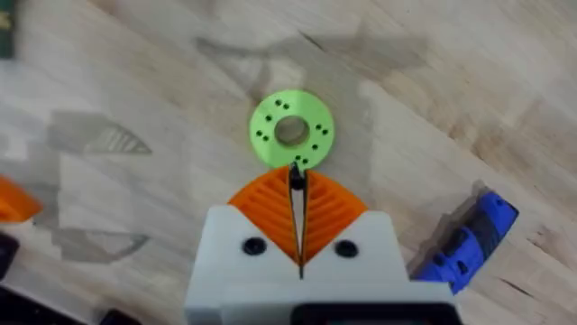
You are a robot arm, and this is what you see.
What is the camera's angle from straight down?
roughly 17°
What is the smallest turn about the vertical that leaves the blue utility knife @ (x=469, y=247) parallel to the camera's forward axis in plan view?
roughly 37°
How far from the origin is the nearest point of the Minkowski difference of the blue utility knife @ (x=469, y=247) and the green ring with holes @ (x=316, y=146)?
roughly 17 cm
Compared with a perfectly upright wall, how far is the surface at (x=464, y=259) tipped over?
roughly 74°
